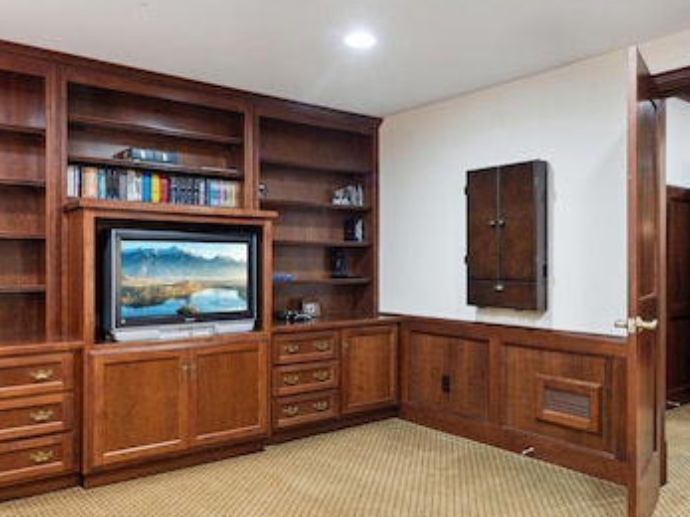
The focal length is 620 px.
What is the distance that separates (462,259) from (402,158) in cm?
103

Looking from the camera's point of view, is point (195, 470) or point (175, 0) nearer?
point (175, 0)

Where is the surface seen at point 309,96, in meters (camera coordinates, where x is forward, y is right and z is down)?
(4.47, -0.24, -1.14)

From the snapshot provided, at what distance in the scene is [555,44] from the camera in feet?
10.9

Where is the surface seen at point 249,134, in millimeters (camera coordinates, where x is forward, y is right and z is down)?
(4380, -643, -850)

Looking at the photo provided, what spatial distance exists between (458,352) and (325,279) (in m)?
1.21

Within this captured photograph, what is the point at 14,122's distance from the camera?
150 inches

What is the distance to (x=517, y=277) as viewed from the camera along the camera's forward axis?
3797 millimetres

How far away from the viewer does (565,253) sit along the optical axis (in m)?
3.64

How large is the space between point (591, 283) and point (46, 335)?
3.14 metres

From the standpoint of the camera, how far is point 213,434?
3.78 metres

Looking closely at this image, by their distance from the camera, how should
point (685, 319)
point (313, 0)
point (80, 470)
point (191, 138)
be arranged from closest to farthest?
1. point (313, 0)
2. point (80, 470)
3. point (191, 138)
4. point (685, 319)

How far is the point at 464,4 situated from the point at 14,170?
9.01ft

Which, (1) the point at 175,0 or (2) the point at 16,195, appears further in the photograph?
(2) the point at 16,195

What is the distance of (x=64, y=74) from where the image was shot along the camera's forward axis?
373 cm

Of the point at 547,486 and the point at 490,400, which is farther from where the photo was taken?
the point at 490,400

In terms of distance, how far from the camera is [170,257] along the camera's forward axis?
383 centimetres

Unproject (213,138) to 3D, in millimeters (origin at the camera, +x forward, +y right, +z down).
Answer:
(4303, -870, -804)

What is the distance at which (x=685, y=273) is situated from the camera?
5.02 m

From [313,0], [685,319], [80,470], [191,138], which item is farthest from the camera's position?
[685,319]

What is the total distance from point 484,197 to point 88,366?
8.46ft

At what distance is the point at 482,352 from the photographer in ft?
13.5

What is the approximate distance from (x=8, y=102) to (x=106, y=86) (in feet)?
1.77
